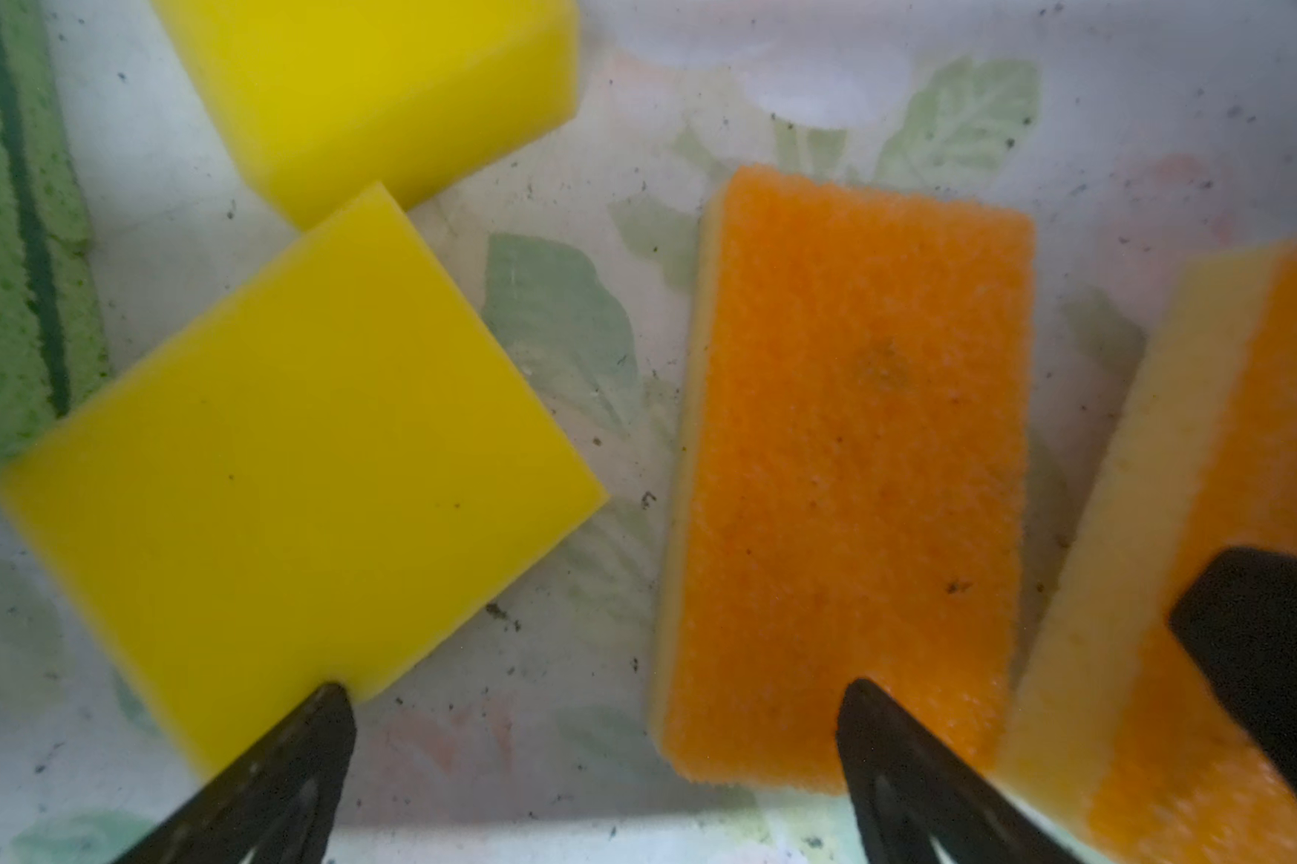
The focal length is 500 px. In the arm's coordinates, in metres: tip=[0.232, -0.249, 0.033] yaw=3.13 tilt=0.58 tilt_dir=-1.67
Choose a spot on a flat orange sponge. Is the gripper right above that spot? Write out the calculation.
Flat orange sponge: at (851, 477)
Where the gripper would land: (588, 676)
Gap right in the picture ≈ 0.053 m
Gap up in the picture ≈ 0.043 m
Picture right, in the arm's axes = (cos(yaw), sin(yaw)) = (cos(3.13), sin(3.13)) = (-1.000, 0.012)
Picture up, in the arm's axes = (-sin(yaw), cos(yaw)) = (-0.012, -1.000)
Move = gap right × picture right + gap up × picture up = 0.053 × (-1.000, 0.012) + 0.043 × (-0.012, -1.000) = (-0.054, -0.042) m
New position = tip + move = (0.232, -0.249) + (-0.054, -0.042) = (0.178, -0.291) m
Length of the move = √((-0.054)² + (-0.042)²) = 0.068 m
Lined up (within 0.02 m)? 0.068 ≥ 0.02, so no
